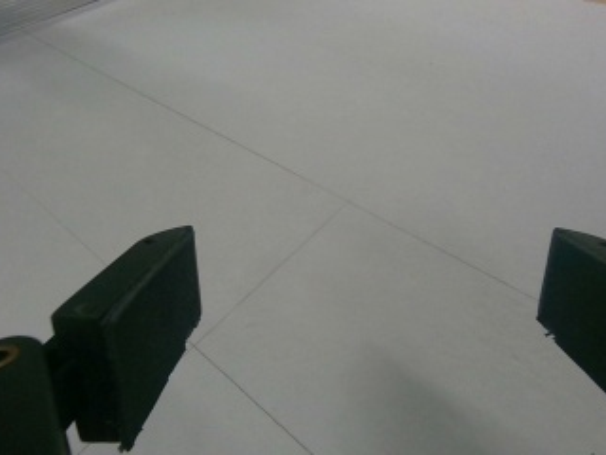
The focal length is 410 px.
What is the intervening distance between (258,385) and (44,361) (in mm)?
88

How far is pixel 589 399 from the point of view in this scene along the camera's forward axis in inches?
4.96

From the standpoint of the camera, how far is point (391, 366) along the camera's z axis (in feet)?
0.46

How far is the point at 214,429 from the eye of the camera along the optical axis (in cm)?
13.3

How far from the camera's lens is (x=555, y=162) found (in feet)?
0.66

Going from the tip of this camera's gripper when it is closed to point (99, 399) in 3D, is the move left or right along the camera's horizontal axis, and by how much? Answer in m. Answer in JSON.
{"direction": "left", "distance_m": 0.049}

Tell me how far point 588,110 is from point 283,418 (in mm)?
234

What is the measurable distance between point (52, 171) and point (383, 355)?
7.94 inches

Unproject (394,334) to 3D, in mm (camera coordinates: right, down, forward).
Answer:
(34, 39, 148)

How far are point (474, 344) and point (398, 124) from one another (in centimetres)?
13.5

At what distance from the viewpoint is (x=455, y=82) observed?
257mm

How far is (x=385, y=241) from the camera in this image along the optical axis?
0.582ft

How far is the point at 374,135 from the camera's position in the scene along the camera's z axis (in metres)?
0.23

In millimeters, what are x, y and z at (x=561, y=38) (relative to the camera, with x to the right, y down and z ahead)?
(187, -137, 284)

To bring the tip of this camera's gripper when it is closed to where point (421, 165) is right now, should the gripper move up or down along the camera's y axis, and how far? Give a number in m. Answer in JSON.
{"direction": "up", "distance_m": 0.038}

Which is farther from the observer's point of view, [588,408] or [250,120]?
[250,120]

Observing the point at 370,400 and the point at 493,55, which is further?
the point at 493,55

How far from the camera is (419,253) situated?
0.17m

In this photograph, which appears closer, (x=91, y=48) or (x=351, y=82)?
(x=351, y=82)

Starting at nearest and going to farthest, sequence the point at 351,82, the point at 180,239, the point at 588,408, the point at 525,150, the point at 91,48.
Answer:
the point at 180,239, the point at 588,408, the point at 525,150, the point at 351,82, the point at 91,48

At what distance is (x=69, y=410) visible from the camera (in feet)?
0.22

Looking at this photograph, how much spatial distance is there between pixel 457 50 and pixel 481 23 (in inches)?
1.95

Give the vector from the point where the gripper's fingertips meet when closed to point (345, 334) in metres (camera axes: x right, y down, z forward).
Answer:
(-0.001, 0.033, 0.039)

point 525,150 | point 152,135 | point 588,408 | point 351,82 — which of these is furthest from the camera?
point 351,82

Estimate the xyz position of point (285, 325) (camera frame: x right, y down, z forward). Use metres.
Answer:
(-0.006, 0.037, 0.156)

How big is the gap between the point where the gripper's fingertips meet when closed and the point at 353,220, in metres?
0.08

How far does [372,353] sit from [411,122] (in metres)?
0.14
